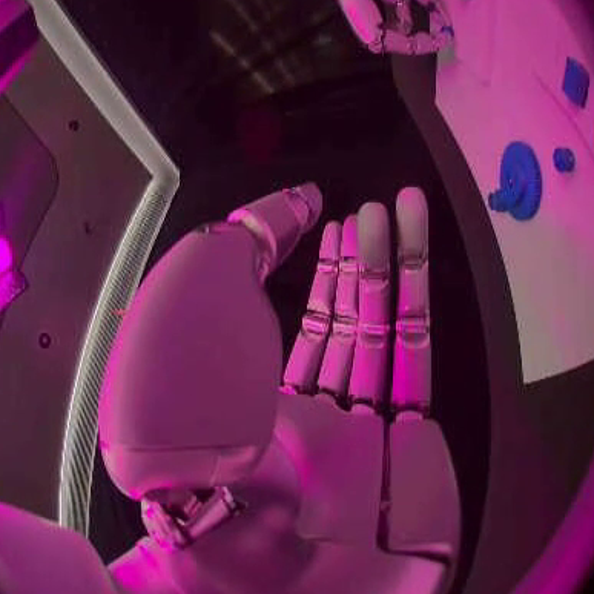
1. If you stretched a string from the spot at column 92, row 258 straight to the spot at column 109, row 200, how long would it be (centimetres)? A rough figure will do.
approx. 40 cm
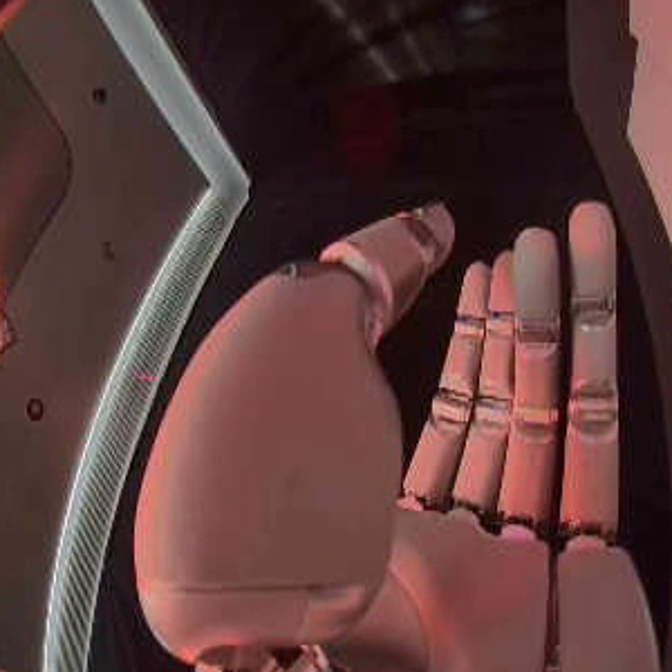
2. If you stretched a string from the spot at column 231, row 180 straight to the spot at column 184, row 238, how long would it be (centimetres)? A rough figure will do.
approx. 41 cm
